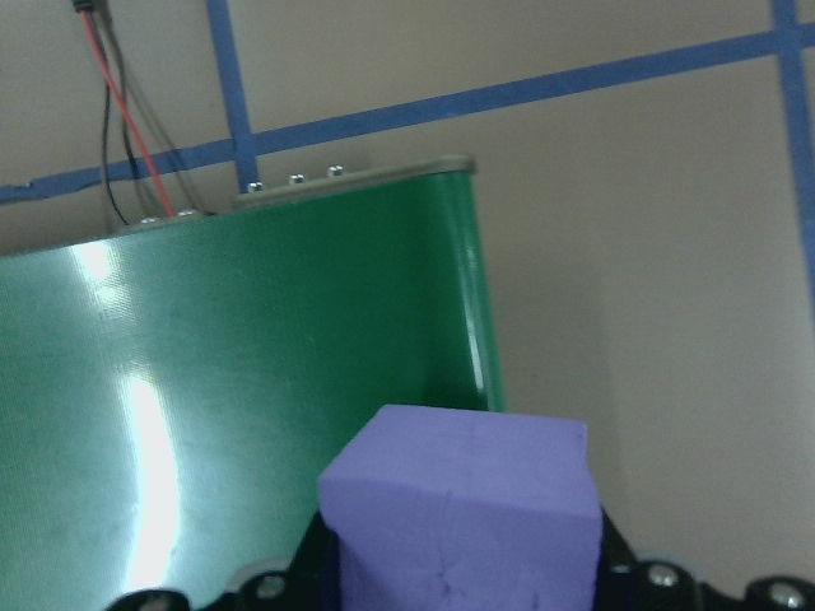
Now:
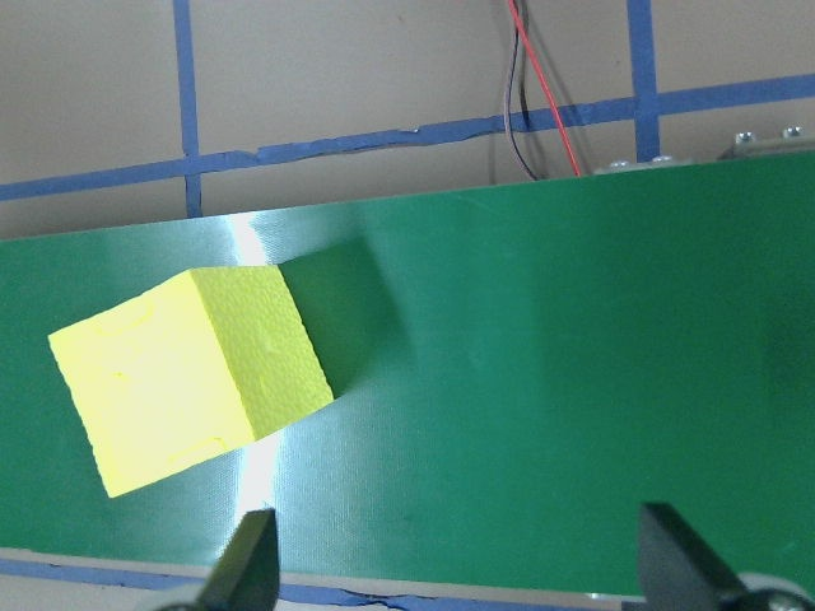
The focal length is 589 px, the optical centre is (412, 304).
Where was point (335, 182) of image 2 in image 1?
out of view
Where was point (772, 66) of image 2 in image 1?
[349, 103]
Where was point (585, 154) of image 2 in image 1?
[192, 197]
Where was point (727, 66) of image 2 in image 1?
[310, 105]
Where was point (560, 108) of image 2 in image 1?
[162, 155]
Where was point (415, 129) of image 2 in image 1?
[28, 183]
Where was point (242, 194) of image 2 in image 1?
out of view
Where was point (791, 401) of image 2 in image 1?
[312, 440]
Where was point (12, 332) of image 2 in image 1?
out of view
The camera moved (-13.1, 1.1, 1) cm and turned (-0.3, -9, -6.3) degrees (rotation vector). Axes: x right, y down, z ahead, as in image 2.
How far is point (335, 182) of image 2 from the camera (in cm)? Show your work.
Same point in image 1: out of view, so can't triangulate
Depth by eye ≈ 30.7 cm
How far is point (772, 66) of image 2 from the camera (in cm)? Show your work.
Same point in image 1: (349, 103)
Lens distortion: small
Corrected for the turn = (349, 103) rotated by (0.3, 9, 6.3) degrees = (464, 99)
Parallax in x = 464 - 772 = -308 px
Pixels from centre = 464 - 412 = 52 px
Depth = (focal length · move right - pixels from centre · move ahead) / parallax = (589 · (-13.1) - 52 · 1) / (-308) = (-7715.9 - 52) / (-308) = -7767.9 / (-308) = 25.2 cm
